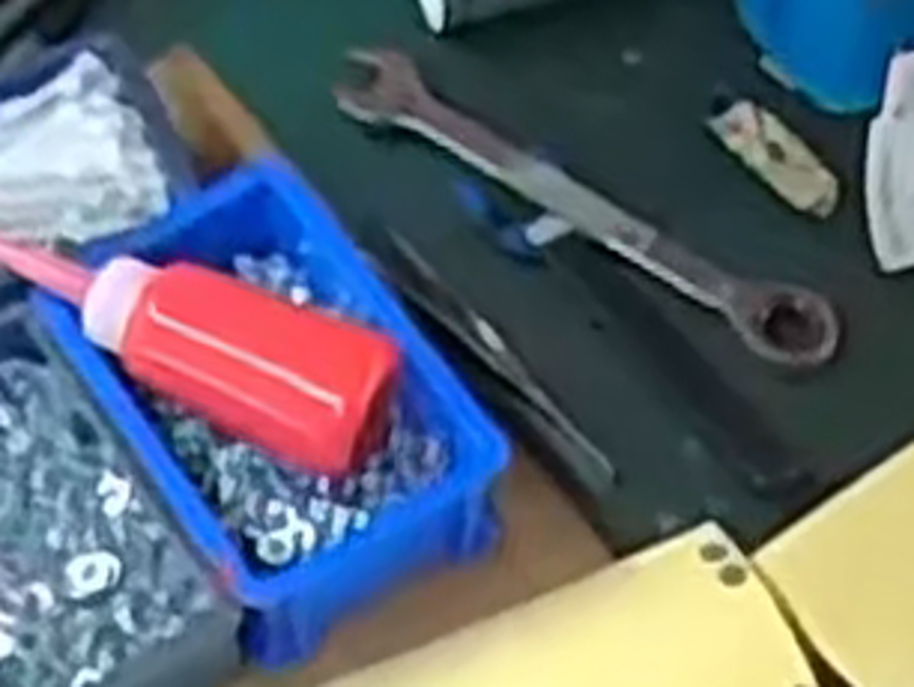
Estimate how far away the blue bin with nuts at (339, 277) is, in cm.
69.8
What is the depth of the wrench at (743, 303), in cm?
76.5
